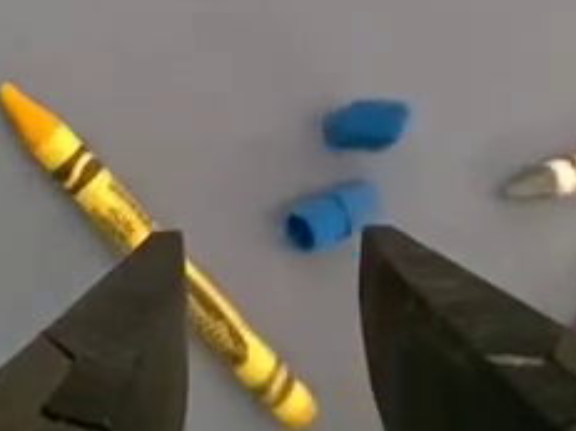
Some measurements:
Tell me how far into the scene point [258, 364] sits, measured from the camera.
A) 79 mm B) 173 mm

B) 173 mm

Which one is closer up, point [547, 138] or point [170, 270]?
A) point [170, 270] B) point [547, 138]

A) point [170, 270]

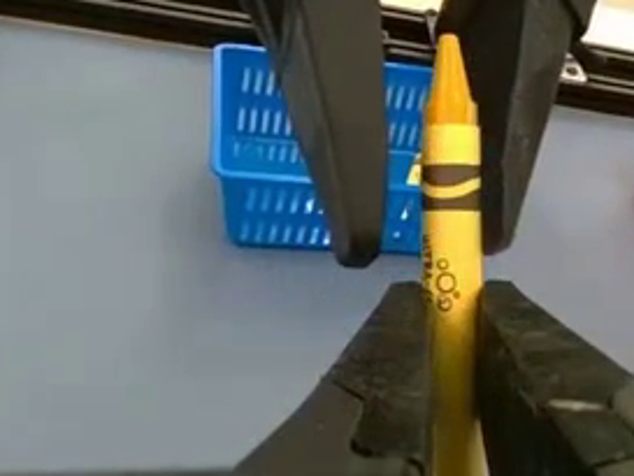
Tell me how far into the scene point [298, 156] sits, measured from the camera.
A) 66 mm B) 453 mm C) 238 mm D) 126 mm

B) 453 mm

Which one is closer up, point [412, 56] or point [8, 300]?
A) point [8, 300] B) point [412, 56]

A) point [8, 300]

